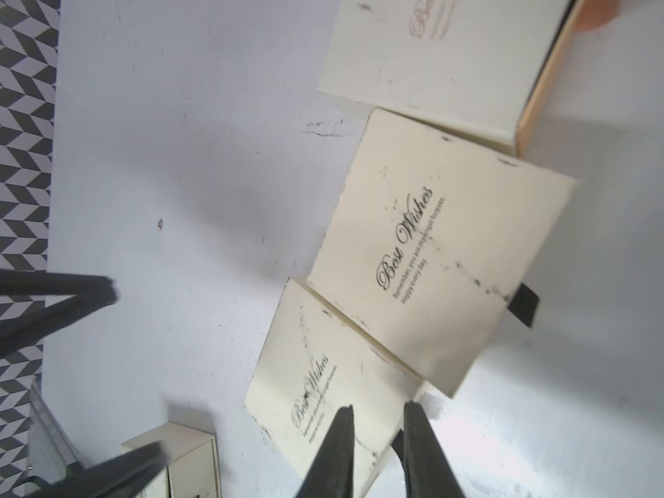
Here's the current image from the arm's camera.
Give me the range from the camera to the point at (560,376). (Unit: centimetres) No need to be exact. Leave out the unit.
10
From the camera, how far is the point at (484,144)? (Unit: centimetres) No need to be exact. Leave out the unit.
10
what is distance of the point at (85,227) to the camera
(Unit: centimetres) No need to be exact. Leave out the unit.
37
How far apart, point to point, are the point at (346,121) and the point at (444,313)? (Unit: centimetres) No need to be exact. Leave out the unit.
11
